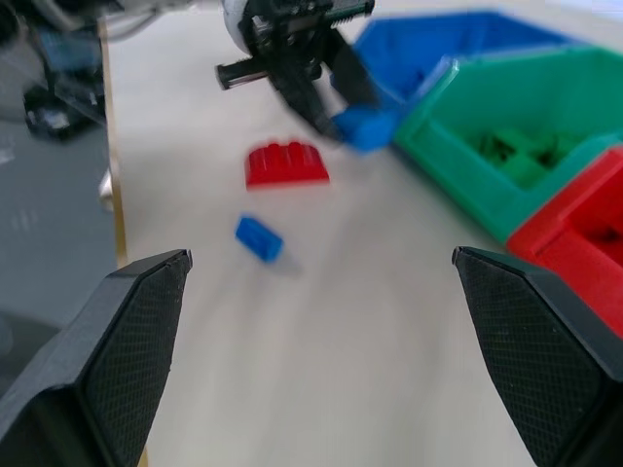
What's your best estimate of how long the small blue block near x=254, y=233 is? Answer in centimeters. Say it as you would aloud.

Three centimetres.

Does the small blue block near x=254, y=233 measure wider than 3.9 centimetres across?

No.

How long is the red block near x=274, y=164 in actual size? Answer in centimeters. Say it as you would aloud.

Six centimetres.

